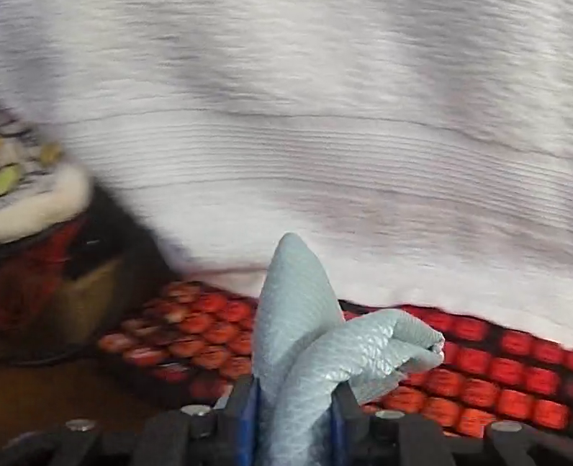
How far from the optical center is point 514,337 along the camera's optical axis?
0.861 feet

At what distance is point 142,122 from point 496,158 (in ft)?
0.603

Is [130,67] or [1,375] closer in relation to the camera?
[130,67]

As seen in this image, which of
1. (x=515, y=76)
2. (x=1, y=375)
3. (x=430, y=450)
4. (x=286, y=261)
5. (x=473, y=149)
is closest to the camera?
(x=430, y=450)

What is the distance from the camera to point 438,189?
0.909 feet

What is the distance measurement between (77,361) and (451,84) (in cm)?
27.1

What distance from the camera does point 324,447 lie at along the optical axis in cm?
11.3

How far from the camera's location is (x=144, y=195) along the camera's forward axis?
0.914 feet

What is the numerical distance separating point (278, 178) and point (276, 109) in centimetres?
4.3

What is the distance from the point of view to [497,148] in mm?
254

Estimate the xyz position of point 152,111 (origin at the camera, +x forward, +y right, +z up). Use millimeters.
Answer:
(275, -71, 65)

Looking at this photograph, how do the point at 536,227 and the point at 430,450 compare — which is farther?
the point at 536,227

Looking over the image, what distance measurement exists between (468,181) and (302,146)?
0.089 meters

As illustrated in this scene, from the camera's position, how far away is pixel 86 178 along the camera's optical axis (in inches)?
11.07

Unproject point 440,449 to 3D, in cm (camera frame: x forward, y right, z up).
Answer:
(8.1, 2.5, -3.5)

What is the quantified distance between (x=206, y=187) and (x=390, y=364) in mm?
175

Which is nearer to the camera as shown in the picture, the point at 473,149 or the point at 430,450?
the point at 430,450

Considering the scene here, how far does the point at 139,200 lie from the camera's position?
0.912ft

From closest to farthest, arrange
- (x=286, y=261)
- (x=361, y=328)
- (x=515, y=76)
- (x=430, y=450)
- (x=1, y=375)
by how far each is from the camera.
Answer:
(x=430, y=450)
(x=361, y=328)
(x=286, y=261)
(x=515, y=76)
(x=1, y=375)

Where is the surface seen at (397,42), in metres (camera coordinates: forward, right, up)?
(0.255, 0.055, 0.096)

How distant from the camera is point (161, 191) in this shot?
282mm

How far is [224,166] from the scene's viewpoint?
0.290 meters

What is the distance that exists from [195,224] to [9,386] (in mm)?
158
